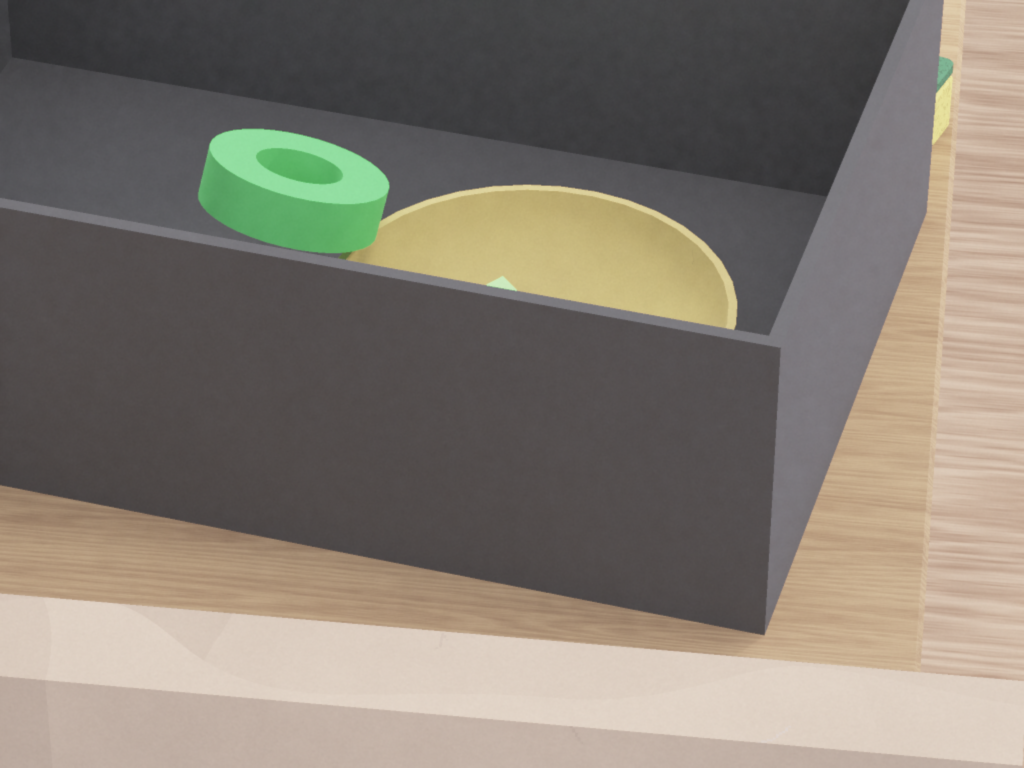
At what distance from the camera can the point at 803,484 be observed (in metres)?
1.38

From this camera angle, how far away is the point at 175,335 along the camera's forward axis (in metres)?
1.36

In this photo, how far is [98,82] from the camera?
5.321 feet

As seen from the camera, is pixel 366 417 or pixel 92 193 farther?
pixel 92 193

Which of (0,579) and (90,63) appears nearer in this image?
(0,579)

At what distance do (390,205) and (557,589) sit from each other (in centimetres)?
23.5

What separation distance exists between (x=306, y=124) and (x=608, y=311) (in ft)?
1.07

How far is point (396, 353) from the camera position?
133.3 centimetres

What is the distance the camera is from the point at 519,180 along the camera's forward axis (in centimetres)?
156.8

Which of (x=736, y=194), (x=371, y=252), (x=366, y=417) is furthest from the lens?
(x=736, y=194)

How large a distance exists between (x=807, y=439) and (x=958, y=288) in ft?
5.58

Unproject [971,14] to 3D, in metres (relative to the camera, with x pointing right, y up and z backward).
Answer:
(0.381, 0.306, -3.365)

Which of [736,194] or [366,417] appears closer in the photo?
[366,417]

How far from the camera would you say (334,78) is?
5.235ft

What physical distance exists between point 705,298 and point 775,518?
0.468 feet

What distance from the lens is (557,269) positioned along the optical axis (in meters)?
1.49

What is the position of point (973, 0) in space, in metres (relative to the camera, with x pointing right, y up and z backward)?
(0.384, 0.320, -3.383)

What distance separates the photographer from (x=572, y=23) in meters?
1.55

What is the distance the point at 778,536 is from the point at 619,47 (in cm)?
27.1

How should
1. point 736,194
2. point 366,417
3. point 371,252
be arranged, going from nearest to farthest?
1. point 366,417
2. point 371,252
3. point 736,194

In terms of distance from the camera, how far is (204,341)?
135.5cm

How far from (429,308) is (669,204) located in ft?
0.84

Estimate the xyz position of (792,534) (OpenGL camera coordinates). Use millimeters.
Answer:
(95, -51, -1378)
